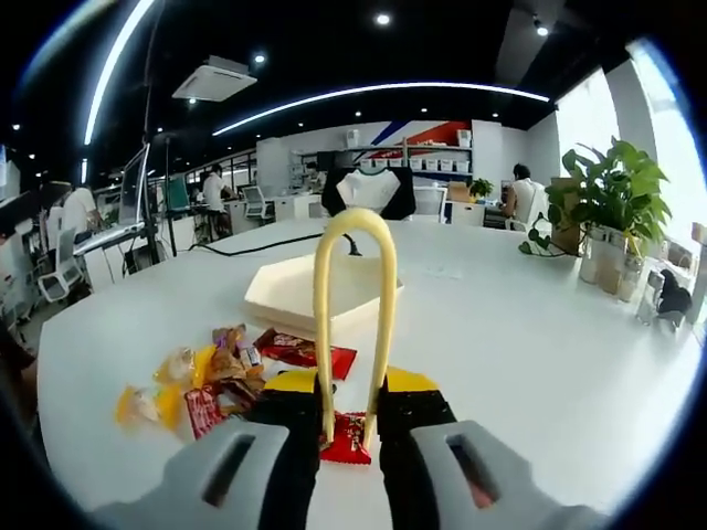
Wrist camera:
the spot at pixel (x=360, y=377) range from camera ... 0.2 meters
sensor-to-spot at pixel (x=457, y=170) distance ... 4.0 meters
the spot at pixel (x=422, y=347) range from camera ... 0.2 meters
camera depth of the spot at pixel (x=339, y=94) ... 3.1 meters
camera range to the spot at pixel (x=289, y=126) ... 4.9 meters
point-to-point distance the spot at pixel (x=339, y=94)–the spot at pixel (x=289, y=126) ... 2.3 meters
